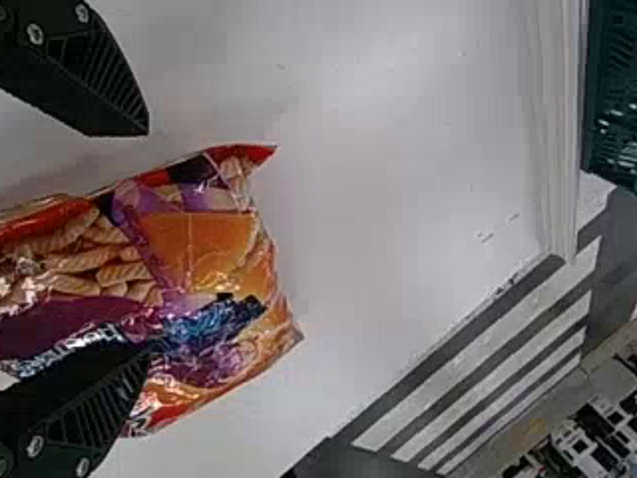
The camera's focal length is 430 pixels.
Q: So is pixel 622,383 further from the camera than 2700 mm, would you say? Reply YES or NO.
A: YES
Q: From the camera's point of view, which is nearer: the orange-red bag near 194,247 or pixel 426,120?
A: The orange-red bag near 194,247.
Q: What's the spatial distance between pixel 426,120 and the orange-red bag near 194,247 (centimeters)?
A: I'd say 20.2 cm.
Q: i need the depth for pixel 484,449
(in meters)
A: Around 5.817 m.
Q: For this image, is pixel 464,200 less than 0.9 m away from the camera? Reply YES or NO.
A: YES
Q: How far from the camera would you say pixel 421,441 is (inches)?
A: 153.1 in, roughly.
